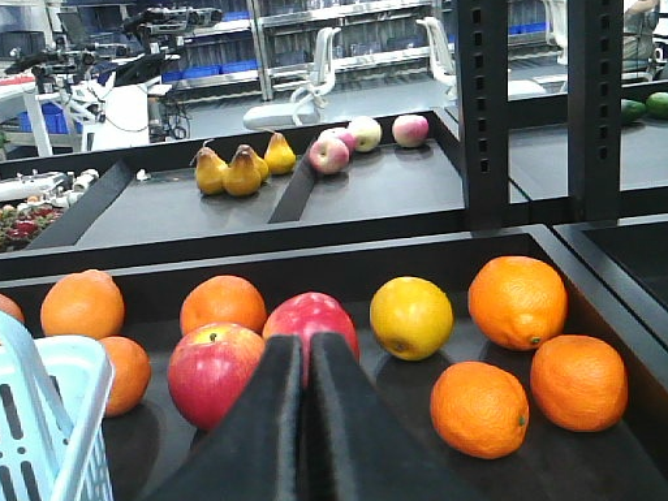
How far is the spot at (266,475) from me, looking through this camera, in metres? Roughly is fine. 0.07 metres
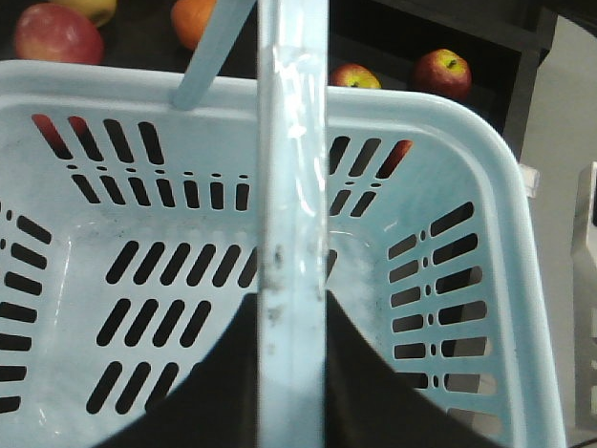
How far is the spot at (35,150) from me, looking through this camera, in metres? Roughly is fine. 0.25 metres
